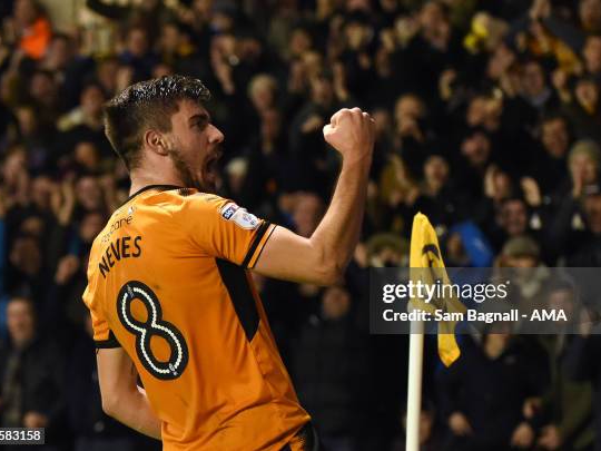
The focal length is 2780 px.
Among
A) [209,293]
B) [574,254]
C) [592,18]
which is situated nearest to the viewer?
[209,293]

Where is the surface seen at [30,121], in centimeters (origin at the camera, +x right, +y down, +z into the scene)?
(-230, -88, 2366)

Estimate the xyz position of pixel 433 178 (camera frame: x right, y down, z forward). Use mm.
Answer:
(882, -310, 18451)

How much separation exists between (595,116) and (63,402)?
4.04 metres

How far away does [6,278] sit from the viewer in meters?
21.0

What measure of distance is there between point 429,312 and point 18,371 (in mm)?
10554

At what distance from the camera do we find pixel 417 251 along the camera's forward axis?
8.48 meters

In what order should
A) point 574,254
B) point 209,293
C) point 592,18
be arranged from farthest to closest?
point 592,18, point 574,254, point 209,293

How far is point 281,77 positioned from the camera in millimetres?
22063

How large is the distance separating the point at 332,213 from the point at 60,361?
12.1 m

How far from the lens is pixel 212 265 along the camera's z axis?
24.0 ft

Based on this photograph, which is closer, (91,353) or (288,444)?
(288,444)

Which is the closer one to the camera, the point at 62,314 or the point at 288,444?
the point at 288,444

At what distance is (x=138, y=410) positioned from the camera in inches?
324

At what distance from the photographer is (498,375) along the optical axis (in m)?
16.3

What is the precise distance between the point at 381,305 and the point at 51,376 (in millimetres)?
2493

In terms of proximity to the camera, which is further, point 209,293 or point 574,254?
point 574,254

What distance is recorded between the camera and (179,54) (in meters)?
23.4

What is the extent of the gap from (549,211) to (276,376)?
10.1m

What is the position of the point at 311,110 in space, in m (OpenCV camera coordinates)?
(0.08, -0.84, 20.45)

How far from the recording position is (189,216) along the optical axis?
7.24 metres

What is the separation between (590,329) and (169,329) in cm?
861

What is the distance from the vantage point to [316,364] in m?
17.2
